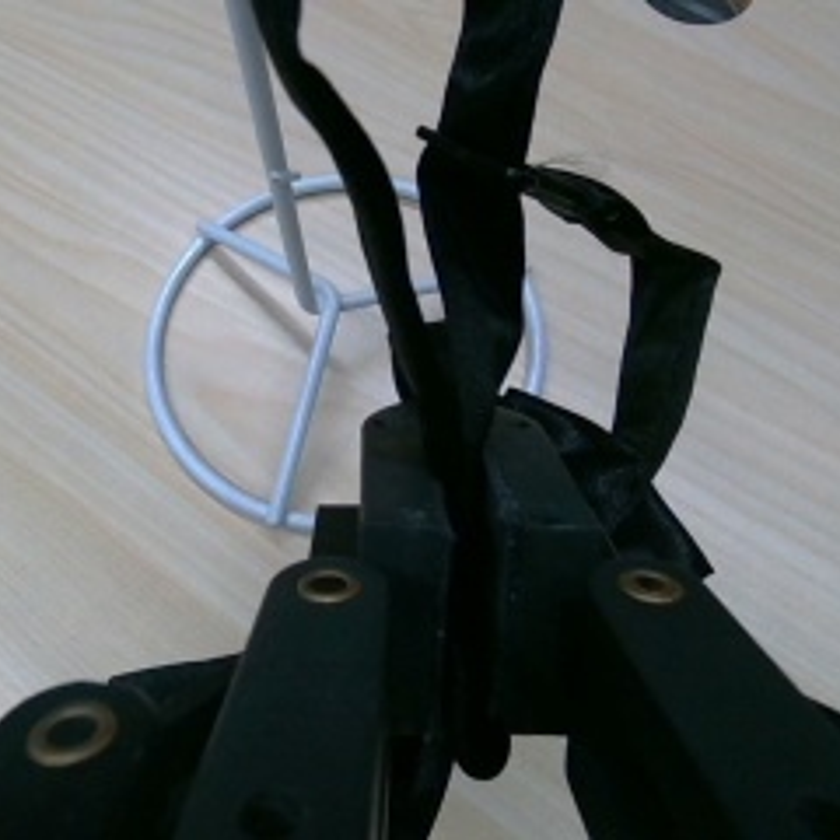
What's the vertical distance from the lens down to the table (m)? 0.234
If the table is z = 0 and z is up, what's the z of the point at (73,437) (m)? 0.000
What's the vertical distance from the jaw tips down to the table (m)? 0.127
